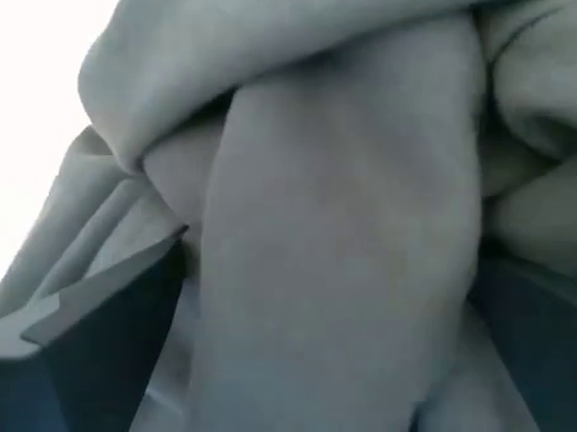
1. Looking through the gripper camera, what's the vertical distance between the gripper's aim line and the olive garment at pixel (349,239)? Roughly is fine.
That's 21 millimeters up, gripper frame.
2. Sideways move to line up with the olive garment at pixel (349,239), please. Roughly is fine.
Estimate: 2 millimeters to the right.
